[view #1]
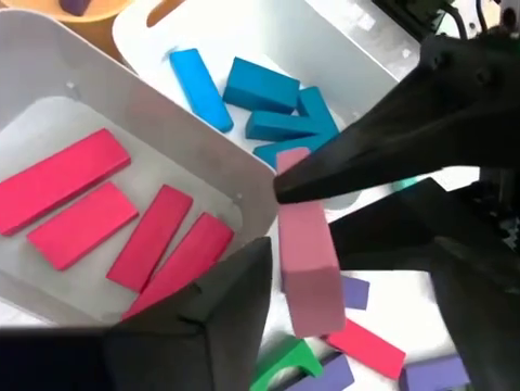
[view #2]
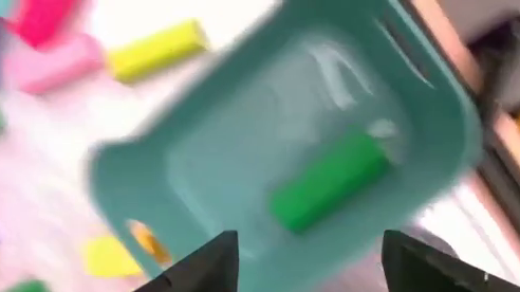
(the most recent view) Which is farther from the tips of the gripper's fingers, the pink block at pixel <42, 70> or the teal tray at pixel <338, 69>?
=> the pink block
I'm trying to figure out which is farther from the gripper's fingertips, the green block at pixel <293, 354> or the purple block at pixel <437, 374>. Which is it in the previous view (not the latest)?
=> the purple block
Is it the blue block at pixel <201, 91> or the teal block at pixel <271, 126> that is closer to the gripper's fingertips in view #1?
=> the teal block
